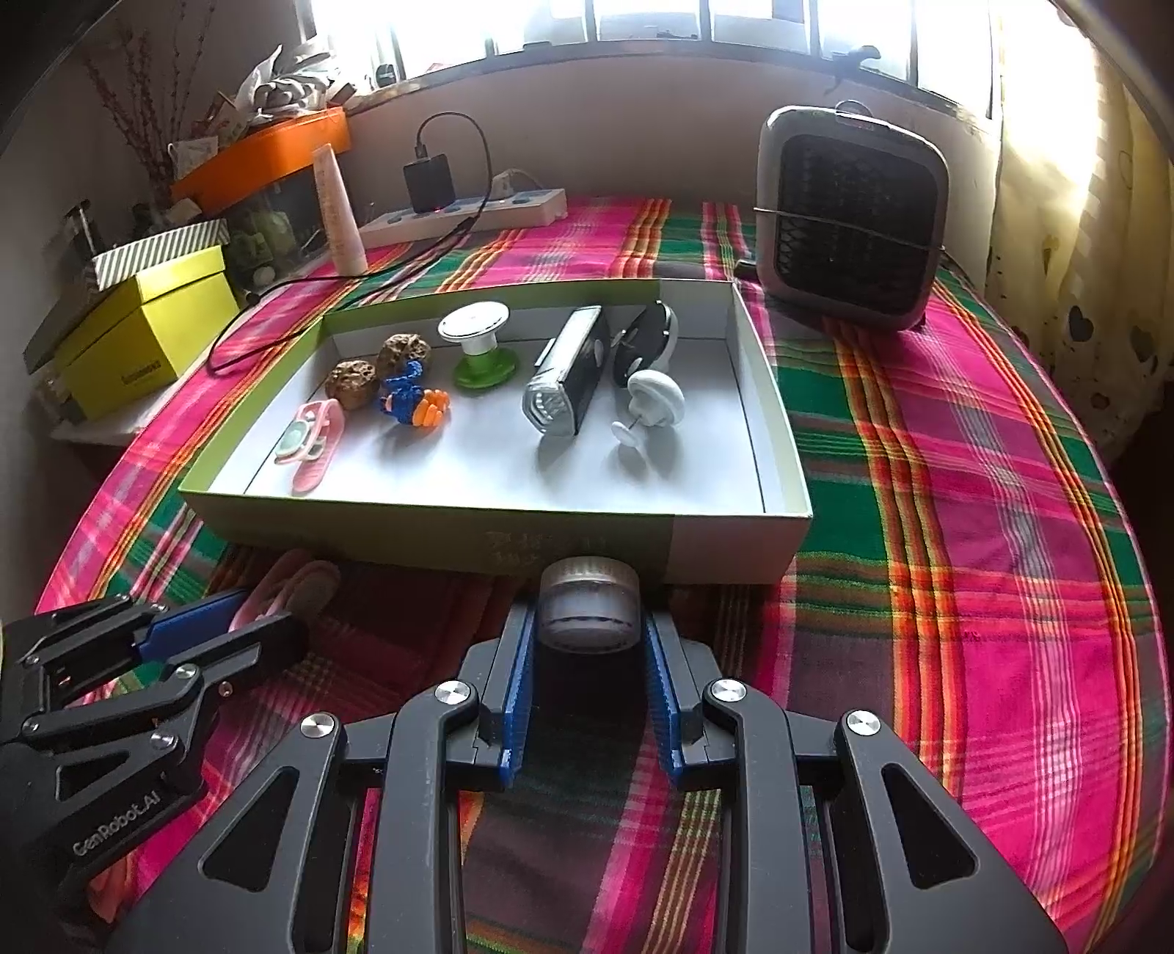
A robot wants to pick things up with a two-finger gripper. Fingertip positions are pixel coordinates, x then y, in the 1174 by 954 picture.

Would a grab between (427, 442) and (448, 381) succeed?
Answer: No

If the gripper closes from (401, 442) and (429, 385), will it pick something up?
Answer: Yes

